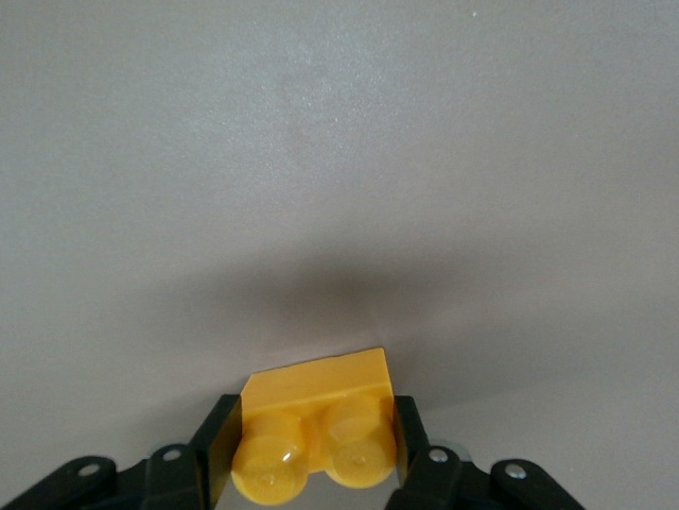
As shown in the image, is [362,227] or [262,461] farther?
[362,227]

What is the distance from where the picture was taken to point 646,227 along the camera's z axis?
18.3 cm

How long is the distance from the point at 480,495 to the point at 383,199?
0.114 meters

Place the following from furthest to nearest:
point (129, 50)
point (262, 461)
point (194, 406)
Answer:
1. point (194, 406)
2. point (129, 50)
3. point (262, 461)

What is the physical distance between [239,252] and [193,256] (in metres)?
0.020

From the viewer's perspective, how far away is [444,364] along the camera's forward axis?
0.189 meters

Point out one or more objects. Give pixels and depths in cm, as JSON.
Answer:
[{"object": "yellow block", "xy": [316, 423], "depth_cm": 14.6}]

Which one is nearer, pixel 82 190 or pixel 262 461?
pixel 262 461

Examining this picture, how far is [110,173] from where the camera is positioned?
17.1 cm

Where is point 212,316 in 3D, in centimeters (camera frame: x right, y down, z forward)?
(-5.8, 2.5, 18.2)

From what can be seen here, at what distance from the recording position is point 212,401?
18.8cm

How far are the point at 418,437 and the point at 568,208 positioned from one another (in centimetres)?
12.1

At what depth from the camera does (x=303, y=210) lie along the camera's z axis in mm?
176

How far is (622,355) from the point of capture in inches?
7.56

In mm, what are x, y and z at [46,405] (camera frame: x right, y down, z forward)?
(-135, 66, 186)

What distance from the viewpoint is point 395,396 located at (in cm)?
15.4

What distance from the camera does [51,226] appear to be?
0.569 feet

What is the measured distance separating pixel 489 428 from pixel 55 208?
21.9cm
